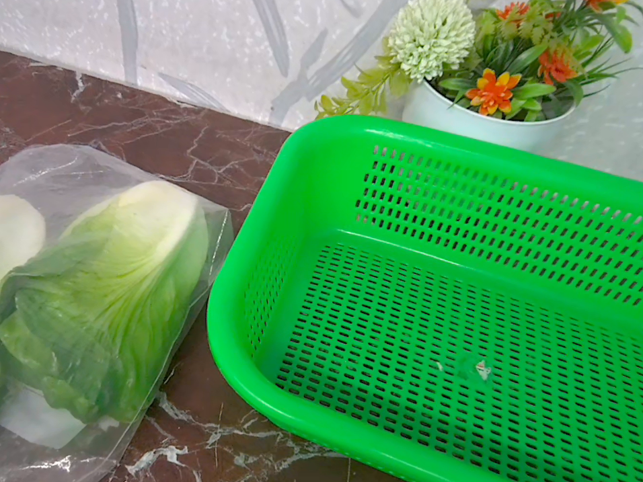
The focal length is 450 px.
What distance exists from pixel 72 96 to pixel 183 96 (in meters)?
0.14

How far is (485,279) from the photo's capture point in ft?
1.46

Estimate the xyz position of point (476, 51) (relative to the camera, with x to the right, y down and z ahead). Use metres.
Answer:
(0.115, -0.136, 0.414)

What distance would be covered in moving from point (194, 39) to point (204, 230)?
315mm

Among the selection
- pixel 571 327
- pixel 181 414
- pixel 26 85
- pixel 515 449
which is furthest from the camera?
pixel 26 85

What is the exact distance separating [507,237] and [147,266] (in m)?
0.30

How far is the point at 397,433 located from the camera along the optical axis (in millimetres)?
330

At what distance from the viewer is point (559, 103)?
0.42 metres

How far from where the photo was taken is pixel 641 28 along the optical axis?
1.543 feet

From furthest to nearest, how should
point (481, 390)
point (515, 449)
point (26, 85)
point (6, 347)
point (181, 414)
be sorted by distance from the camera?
point (26, 85), point (481, 390), point (515, 449), point (181, 414), point (6, 347)

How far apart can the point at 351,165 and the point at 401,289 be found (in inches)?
4.31

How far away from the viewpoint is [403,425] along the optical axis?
33.6 cm

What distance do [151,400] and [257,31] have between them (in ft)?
1.32

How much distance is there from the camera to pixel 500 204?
1.376ft

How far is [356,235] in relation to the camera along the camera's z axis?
1.475ft

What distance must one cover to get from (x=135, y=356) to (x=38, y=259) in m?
0.08

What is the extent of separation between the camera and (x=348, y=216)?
44.3 cm

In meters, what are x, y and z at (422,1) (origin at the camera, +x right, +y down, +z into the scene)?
(0.071, -0.172, 0.406)

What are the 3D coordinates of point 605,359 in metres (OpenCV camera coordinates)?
(0.219, 0.092, 0.413)

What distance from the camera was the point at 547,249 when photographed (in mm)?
431

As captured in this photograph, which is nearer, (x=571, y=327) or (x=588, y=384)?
(x=588, y=384)

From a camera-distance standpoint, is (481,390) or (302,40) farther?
(302,40)

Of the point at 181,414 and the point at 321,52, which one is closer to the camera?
the point at 181,414
